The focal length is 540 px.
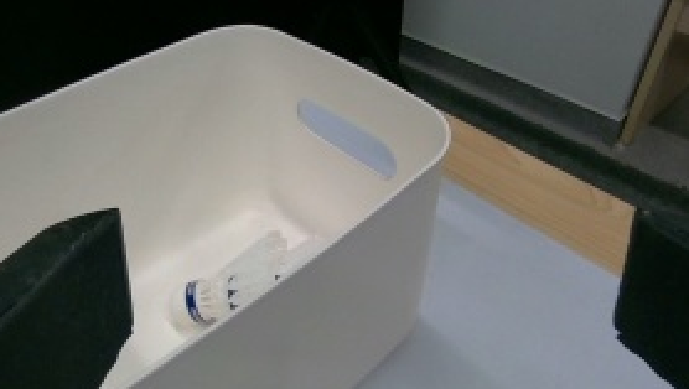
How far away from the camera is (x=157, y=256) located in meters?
0.37

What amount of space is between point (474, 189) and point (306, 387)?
10.24 inches

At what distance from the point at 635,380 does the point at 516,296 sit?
0.262ft

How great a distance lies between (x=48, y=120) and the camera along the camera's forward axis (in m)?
0.28

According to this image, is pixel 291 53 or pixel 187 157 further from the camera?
pixel 187 157

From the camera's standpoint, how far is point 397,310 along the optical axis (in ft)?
0.95

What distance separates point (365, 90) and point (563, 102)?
1.33 metres

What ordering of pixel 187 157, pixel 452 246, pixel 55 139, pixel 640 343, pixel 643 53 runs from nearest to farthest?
pixel 640 343 → pixel 55 139 → pixel 187 157 → pixel 452 246 → pixel 643 53

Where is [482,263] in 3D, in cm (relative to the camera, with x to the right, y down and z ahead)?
(9.4, 4.8, 37.5)

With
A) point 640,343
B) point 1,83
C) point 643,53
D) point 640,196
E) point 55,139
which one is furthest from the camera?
point 640,196

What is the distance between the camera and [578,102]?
1453 millimetres

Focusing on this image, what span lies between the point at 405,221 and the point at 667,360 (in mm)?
155

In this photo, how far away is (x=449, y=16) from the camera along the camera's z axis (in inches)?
61.92

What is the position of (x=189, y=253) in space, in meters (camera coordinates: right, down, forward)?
(-0.110, 0.042, 0.378)

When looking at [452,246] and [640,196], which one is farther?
[640,196]

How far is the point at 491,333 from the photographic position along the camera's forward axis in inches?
13.17

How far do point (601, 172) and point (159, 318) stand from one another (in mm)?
1352

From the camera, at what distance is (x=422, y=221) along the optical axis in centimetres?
25.2

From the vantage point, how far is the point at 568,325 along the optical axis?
337 millimetres

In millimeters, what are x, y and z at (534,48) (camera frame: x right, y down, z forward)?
(504, -390, 1452)

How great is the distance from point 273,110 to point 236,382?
0.20 metres

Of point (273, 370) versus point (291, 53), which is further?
point (291, 53)

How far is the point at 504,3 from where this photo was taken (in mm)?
1443
